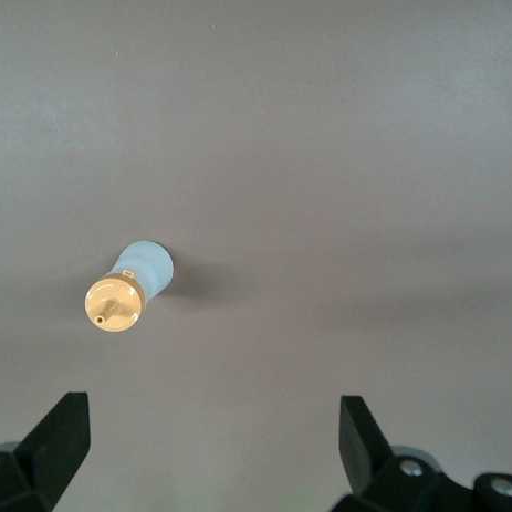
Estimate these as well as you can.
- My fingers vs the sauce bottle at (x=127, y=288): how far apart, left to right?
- left by 3.8 inches
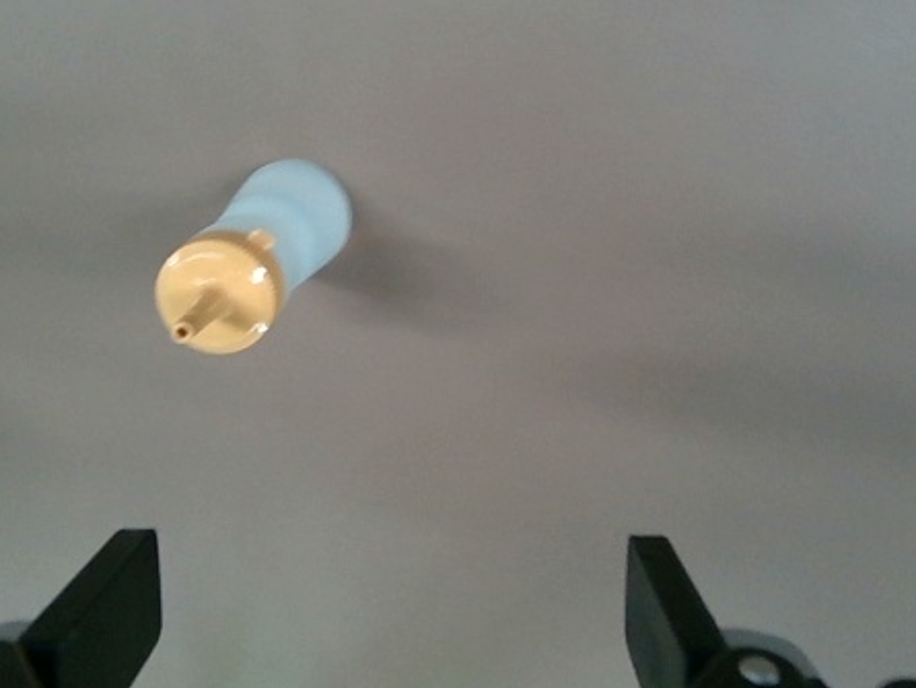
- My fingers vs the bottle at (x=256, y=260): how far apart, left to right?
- left by 2.8 inches
